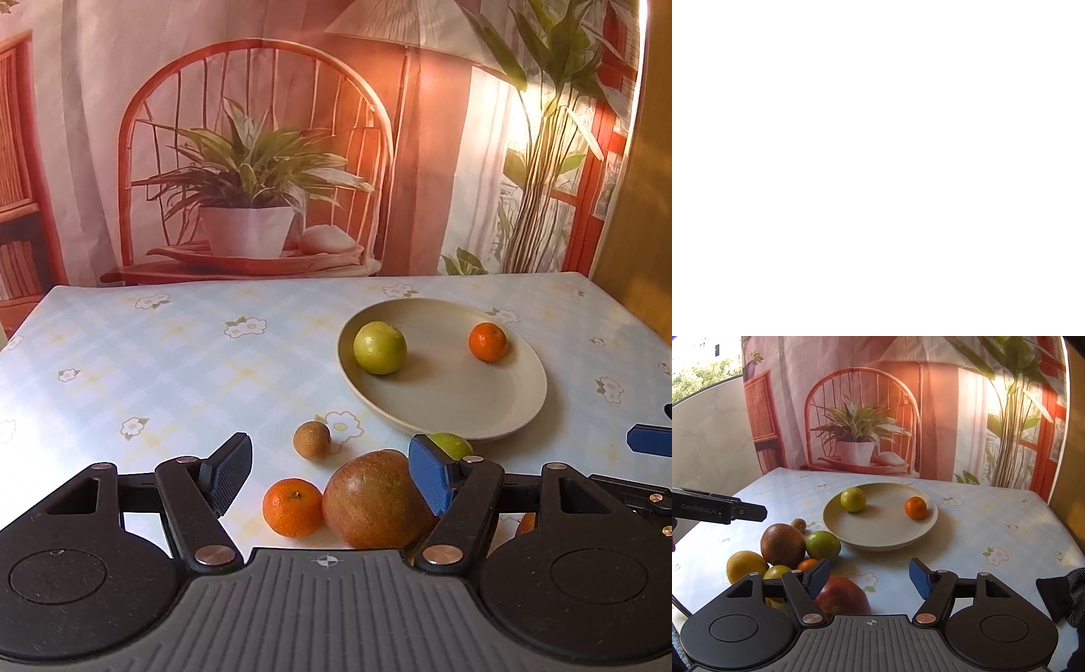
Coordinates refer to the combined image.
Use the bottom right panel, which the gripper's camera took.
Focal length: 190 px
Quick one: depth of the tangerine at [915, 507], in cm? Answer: 31.6 centimetres.
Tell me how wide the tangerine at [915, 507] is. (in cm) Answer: 3.9 centimetres, roughly.
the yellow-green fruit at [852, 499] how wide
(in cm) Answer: My estimate is 4.7 centimetres.
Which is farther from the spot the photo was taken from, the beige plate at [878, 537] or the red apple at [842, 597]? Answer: The beige plate.
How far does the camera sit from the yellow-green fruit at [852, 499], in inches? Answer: I'd estimate 13.4 inches.
